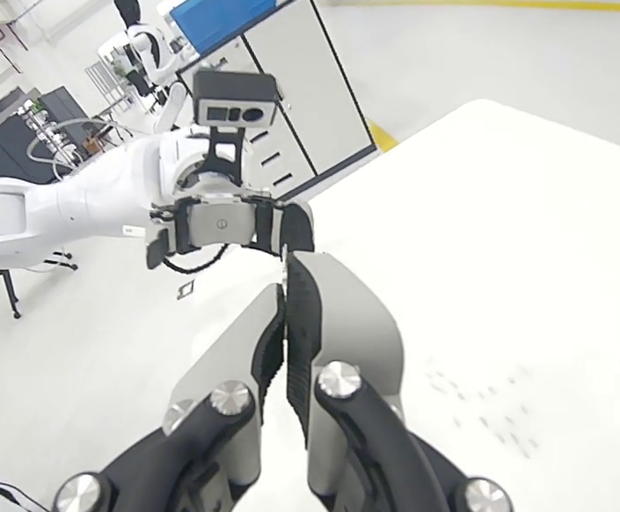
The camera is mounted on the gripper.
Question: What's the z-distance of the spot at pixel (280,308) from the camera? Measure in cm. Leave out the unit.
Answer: 11.5

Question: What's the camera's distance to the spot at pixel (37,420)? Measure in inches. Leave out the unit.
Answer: 87.0

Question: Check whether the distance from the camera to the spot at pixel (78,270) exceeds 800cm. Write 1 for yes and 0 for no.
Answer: 0

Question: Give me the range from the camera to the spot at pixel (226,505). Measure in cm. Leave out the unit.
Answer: 8.2

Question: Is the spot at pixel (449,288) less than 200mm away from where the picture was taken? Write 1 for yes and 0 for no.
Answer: 0

